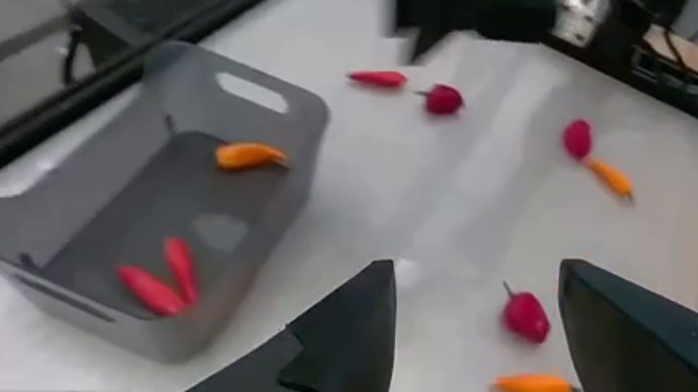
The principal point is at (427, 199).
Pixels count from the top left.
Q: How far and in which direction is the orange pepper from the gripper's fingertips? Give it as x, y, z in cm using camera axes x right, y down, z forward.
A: (-15.1, -5.5, 30.9)
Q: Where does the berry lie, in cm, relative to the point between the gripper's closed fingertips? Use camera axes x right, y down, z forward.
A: (6.3, 6.4, 26.6)
